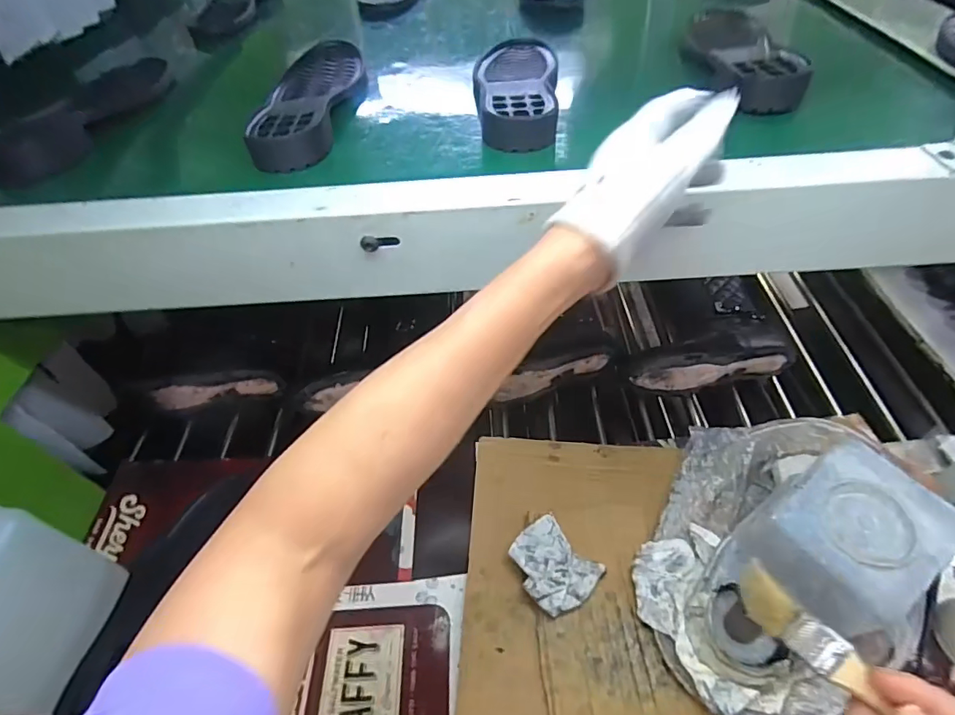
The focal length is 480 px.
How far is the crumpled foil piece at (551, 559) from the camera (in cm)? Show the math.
Opposite edges: (518, 534), (586, 600)
True size ≈ 9.2 cm
Size in pixels = √((586 − 518)² + (600 − 534)²) = 95 px
Distance from the camera = focal length × true size ÷ size in pixels = 480 × 9.2 ÷ 95 = 46.5 cm
